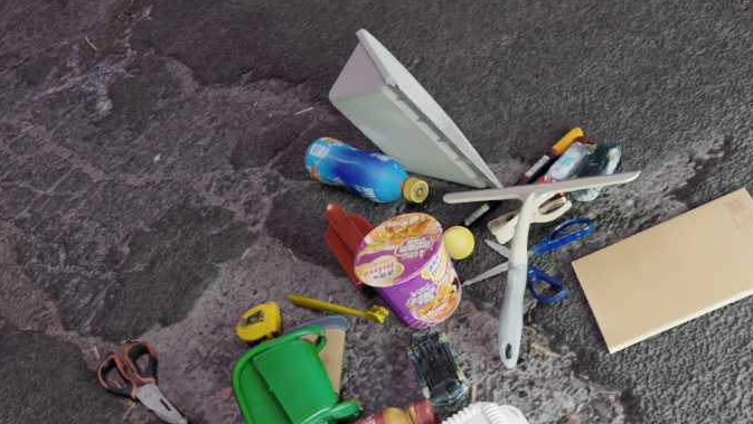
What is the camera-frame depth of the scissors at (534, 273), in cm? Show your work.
Edge pixels: (465, 285), (578, 217)
True size across the line of sight ≈ 15.3 cm
Size in the image = √((578 − 465)² + (285 − 217)²) = 132 px
Focal length ≈ 1030 px
Depth = focal length × true size / size in the image = 1030 × 15.3 / 132 = 119.4 cm
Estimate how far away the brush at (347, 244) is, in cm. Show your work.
Edge pixels: (362, 216), (353, 286)
True size across the line of sight ≈ 8.9 cm
Size in the image = √((362 − 353)² + (286 − 216)²) = 71 px
Depth = focal length × true size / size in the image = 1030 × 8.9 / 71 = 129.1 cm
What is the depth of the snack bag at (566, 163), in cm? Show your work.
Edge pixels: (583, 136), (539, 184)
True size across the line of sight ≈ 8.0 cm
Size in the image = √((583 − 539)² + (184 − 136)²) = 65 px
Depth = focal length × true size / size in the image = 1030 × 8.0 / 65 = 126.8 cm
